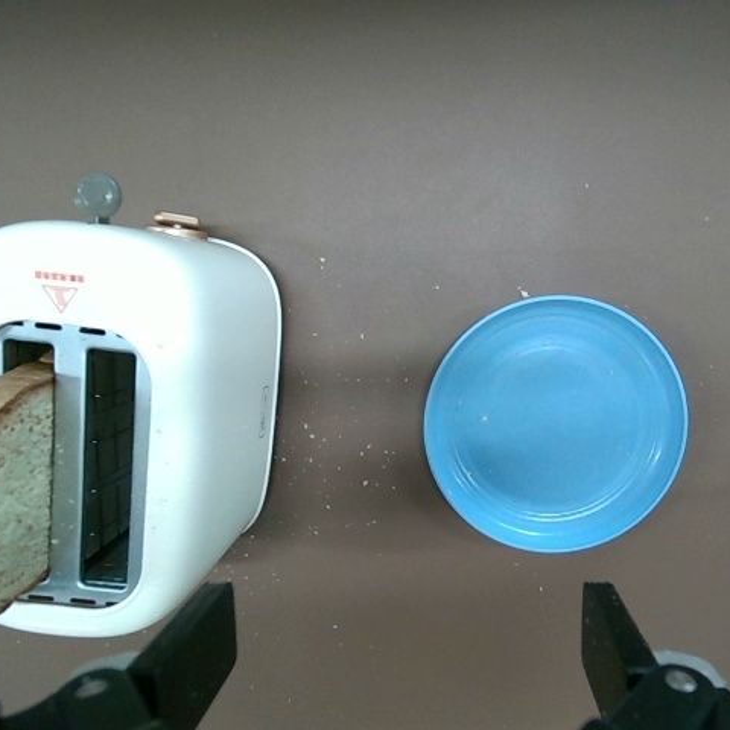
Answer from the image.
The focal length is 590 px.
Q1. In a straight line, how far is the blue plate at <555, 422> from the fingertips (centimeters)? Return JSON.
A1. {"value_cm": 31.2}

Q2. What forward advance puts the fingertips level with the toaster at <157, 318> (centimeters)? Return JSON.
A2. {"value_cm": 13.3}

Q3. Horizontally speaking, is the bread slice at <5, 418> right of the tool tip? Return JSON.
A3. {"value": false}

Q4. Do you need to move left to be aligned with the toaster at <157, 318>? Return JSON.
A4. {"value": true}

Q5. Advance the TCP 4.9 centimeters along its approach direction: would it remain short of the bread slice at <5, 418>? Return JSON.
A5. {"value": true}

